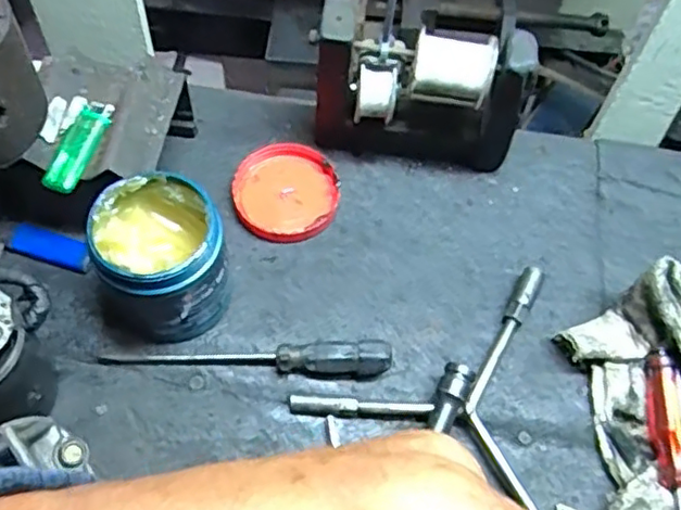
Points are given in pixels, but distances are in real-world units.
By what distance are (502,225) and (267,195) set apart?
0.671 feet

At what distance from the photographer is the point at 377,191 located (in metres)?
0.61

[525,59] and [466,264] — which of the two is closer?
[525,59]

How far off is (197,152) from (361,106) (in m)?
0.17

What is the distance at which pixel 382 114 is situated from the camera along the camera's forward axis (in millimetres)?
564

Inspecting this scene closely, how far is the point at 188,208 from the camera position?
0.50 meters

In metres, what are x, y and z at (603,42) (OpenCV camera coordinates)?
(0.396, -0.321, 1.060)

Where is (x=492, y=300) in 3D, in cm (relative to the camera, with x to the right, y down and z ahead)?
(12.2, 3.6, 56.2)

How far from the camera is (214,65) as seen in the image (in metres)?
1.20

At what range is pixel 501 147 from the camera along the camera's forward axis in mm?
584

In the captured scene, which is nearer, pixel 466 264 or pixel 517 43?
pixel 517 43

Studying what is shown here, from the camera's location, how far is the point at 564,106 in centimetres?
104.0

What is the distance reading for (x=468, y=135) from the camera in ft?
1.94

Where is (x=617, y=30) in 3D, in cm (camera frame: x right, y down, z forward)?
(41.3, -33.5, 105.0)

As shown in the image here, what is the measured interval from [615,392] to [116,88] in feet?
1.48

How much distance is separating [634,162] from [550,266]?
14.7 centimetres

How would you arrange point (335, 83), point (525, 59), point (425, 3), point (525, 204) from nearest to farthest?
point (525, 59), point (335, 83), point (525, 204), point (425, 3)

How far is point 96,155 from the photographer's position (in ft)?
1.68

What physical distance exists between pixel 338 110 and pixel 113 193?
0.677 feet

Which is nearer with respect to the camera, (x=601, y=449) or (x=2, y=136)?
(x=2, y=136)

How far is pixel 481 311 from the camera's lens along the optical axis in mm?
559

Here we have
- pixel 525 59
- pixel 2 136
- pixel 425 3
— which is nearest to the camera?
pixel 2 136

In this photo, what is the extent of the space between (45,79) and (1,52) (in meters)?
0.18
